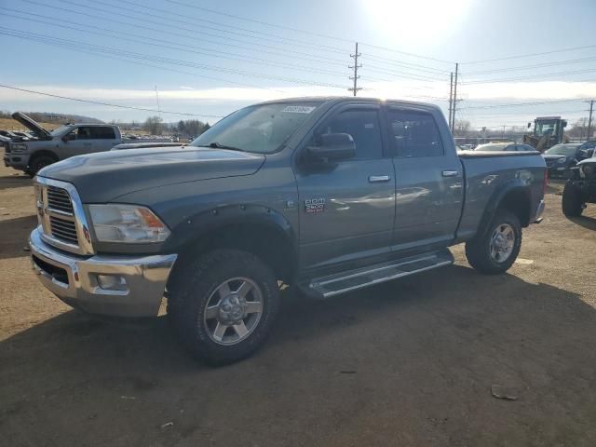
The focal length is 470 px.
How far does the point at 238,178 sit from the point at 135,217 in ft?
2.66

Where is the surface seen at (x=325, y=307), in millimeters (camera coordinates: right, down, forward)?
(284, 872, 4828)

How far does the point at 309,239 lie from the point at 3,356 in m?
2.52

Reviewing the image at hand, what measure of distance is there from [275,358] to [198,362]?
0.59m

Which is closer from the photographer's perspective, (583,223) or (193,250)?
(193,250)

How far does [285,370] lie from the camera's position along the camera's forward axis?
11.4 ft

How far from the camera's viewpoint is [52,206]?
337 centimetres

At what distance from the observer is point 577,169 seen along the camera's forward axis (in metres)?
10.4

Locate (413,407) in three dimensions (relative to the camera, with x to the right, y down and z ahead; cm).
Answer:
(74, 118, 300)

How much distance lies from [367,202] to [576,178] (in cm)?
832

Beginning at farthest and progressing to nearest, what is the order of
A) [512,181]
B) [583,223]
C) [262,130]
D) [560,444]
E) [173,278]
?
[583,223], [512,181], [262,130], [173,278], [560,444]

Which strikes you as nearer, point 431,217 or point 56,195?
point 56,195

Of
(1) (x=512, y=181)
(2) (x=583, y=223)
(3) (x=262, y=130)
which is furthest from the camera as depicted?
(2) (x=583, y=223)

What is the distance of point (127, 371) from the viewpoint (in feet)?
11.2

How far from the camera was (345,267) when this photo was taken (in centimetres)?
432

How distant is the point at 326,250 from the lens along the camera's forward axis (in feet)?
13.3

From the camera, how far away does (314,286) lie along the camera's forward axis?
157 inches

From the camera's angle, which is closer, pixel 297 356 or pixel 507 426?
pixel 507 426

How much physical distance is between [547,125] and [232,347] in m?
35.2

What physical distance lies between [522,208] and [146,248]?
16.7 ft

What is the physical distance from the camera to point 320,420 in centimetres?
285

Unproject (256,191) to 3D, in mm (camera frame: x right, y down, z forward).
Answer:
(-311, -241, 3506)

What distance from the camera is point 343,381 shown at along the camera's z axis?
3.31 meters
